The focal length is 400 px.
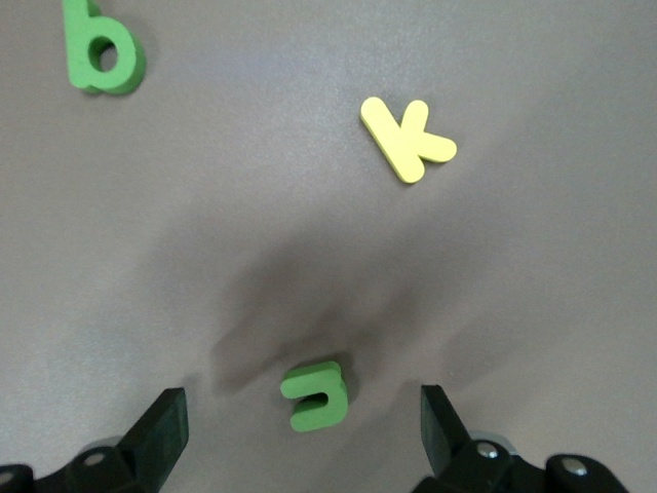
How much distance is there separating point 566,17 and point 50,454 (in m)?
0.26

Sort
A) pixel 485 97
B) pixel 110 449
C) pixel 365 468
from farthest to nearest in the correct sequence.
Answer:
1. pixel 365 468
2. pixel 485 97
3. pixel 110 449

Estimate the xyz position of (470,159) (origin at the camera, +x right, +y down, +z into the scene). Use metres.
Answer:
(0.052, -0.033, 0.147)

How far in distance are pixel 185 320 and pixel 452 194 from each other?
114mm

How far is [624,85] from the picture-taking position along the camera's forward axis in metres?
0.14

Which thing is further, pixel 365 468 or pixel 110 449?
pixel 365 468

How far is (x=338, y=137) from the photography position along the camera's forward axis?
14.7 cm

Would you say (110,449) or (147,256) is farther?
(147,256)

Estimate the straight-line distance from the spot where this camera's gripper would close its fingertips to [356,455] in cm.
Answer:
3.4

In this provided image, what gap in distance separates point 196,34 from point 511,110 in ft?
0.39

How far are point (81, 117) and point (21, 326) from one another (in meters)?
0.09

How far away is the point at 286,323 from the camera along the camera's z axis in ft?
0.51

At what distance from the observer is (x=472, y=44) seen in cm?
14.2

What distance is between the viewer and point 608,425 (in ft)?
0.53

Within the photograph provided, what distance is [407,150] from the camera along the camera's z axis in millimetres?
140

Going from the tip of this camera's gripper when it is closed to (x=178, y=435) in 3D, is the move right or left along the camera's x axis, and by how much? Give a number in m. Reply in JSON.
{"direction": "left", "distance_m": 0.043}

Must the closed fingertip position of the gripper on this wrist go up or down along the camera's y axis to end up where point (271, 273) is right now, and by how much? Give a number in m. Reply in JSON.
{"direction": "up", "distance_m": 0.050}

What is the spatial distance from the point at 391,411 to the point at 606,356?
0.291 feet

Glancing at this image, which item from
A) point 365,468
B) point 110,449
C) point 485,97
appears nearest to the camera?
point 110,449

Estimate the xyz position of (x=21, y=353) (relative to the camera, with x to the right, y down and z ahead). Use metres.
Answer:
(-0.124, 0.042, 0.158)

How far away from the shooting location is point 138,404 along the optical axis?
161 mm

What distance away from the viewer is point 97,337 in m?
0.16

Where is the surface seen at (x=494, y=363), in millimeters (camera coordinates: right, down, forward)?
(66, 46, 158)

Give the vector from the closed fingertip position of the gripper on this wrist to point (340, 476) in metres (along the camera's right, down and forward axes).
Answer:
(0.015, 0.036, 0.002)

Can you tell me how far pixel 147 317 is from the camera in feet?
0.51

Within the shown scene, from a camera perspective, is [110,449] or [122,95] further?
[122,95]

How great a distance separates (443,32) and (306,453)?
17.2cm
